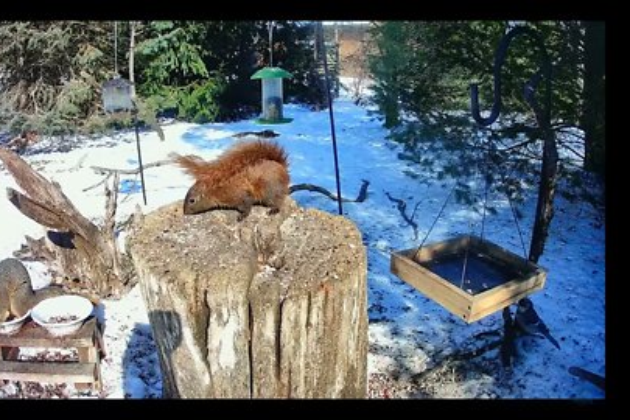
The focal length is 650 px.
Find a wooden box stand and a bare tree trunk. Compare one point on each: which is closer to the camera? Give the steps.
Wooden box stand: pixel (45, 369), depth: about 156.7 cm
Bare tree trunk: pixel (255, 304), depth: about 120.3 cm
Compare the depths: 120.3 < 156.7
Closer: bare tree trunk
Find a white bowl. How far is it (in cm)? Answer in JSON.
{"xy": [63, 313], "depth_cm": 164.3}
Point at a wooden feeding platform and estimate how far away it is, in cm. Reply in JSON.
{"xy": [469, 276], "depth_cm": 161.6}
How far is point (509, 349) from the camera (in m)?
1.724
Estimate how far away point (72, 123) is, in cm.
220.0
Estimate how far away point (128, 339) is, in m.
1.801
